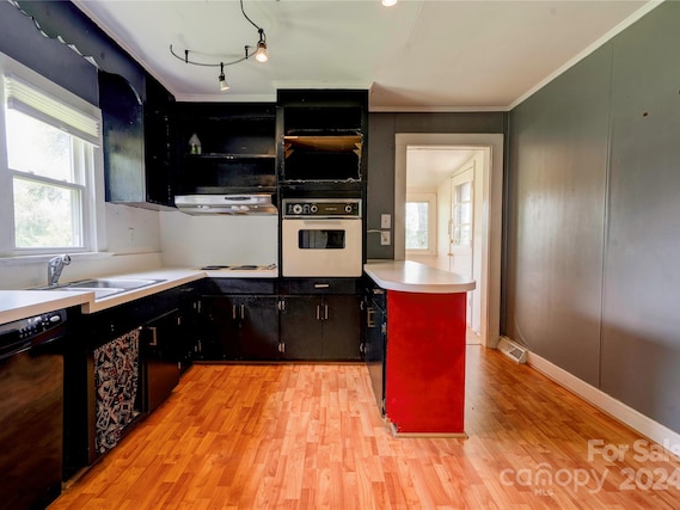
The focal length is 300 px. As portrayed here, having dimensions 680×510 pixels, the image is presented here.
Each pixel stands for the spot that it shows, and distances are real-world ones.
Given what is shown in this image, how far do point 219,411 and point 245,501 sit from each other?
2.59 ft

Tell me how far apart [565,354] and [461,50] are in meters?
2.43

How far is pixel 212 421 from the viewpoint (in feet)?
6.24

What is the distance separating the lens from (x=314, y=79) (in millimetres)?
2599

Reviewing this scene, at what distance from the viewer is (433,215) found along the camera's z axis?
5561 mm

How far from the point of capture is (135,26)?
1866mm

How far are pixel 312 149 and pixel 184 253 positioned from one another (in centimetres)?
171

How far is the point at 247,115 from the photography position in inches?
110

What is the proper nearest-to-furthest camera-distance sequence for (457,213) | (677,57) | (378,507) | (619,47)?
1. (378,507)
2. (677,57)
3. (619,47)
4. (457,213)

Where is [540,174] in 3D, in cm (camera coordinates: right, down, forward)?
(177, -71, 277)

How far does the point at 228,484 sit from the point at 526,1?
9.78 ft

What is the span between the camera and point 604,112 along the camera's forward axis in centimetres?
215

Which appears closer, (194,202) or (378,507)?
(378,507)

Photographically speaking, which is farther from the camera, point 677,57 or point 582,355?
point 582,355

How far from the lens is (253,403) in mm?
2129

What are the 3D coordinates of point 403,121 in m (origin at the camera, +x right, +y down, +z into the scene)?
(0.65, -1.40, 3.22)

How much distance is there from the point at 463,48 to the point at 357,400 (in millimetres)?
2606

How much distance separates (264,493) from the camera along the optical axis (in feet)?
4.50

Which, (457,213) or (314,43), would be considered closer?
(314,43)

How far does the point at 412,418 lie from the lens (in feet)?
5.90

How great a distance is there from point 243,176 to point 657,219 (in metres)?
3.13

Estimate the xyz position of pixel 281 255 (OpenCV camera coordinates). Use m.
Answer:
(-0.54, 0.00, 2.72)

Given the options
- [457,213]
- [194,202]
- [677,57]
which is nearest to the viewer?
[677,57]
